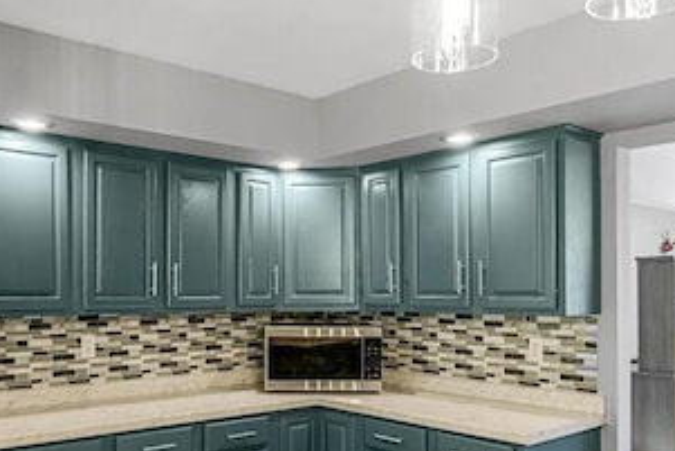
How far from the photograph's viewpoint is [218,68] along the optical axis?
3.30m

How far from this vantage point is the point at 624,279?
338cm

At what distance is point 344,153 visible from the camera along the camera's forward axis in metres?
3.74

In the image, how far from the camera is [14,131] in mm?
2965

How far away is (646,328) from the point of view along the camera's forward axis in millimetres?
5997

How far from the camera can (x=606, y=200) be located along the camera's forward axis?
337 cm

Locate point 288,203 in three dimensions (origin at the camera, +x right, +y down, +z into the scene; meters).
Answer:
(-0.29, -0.12, 3.98)

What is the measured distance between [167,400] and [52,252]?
3.19ft

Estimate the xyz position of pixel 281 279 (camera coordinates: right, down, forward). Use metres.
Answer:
(-0.32, 0.31, 3.87)

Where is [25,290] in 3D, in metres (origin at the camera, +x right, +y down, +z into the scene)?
(-1.36, 0.28, 2.90)

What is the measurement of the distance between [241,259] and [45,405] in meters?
1.24

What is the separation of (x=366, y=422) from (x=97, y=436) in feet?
4.28

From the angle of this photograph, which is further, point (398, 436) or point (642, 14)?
point (398, 436)

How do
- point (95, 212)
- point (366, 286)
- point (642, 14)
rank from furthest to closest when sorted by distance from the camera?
point (366, 286)
point (95, 212)
point (642, 14)

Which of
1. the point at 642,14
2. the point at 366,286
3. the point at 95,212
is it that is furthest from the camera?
the point at 366,286

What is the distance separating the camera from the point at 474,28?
3.89ft

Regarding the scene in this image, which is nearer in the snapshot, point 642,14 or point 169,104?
point 642,14

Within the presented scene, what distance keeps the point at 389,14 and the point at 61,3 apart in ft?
3.98

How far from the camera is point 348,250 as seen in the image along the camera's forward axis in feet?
13.1

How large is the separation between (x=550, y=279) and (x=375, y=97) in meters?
1.23

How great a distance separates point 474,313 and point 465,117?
934 mm

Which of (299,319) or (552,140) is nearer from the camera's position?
(552,140)

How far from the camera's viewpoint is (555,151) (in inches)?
126
